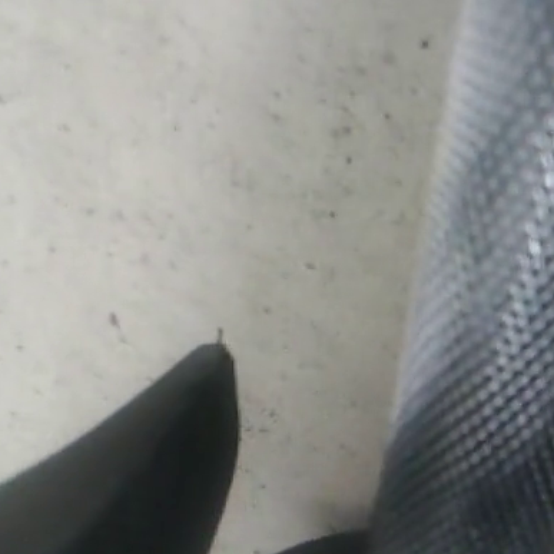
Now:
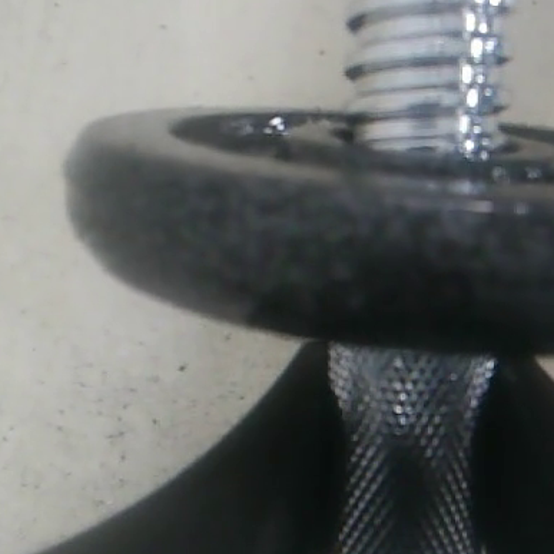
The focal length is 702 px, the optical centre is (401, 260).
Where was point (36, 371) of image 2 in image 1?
[248, 40]
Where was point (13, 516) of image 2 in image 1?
[224, 220]
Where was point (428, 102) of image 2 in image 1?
out of view
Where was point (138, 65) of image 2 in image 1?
out of view
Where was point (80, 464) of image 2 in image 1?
[299, 166]
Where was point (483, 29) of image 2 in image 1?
out of view
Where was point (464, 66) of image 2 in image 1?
out of view
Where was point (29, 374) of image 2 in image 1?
[240, 44]
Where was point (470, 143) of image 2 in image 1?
out of view
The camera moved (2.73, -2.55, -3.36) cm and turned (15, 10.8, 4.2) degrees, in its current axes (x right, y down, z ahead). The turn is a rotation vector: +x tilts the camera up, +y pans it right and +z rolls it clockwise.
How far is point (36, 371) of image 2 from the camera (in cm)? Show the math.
In image 1: (248, 40)
Lens distortion: small
Corrected for the turn = (248, 40) rotated by (-15, -10.8, -4.2) degrees = (102, 240)
Shift in y = 240 - 371 = -131 px
Pixels from centre = 240 - 260 = -20 px
Depth = (focal length * move down - pixels from centre * move ahead) / shift = (702 * (-2.55) - (-20) * (-3.36)) / (-131) = (-1790.1 - 67.2) / (-131) = -1857.3 / (-131) = 14.2 cm
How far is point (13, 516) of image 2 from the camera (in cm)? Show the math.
In image 1: (224, 220)
Lens distortion: small
Corrected for the turn = (224, 220) rotated by (-15, -10.8, -4.2) degrees = (72, 430)
Shift in y = 430 - 516 = -86 px
Pixels from centre = 430 - 260 = 170 px
Depth = (focal length * move down - pixels from centre * move ahead) / shift = (702 * (-2.55) - 170 * (-3.36)) / (-86) = (-1790.1 - (-571.2)) / (-86) = -1218.9 / (-86) = 14.2 cm
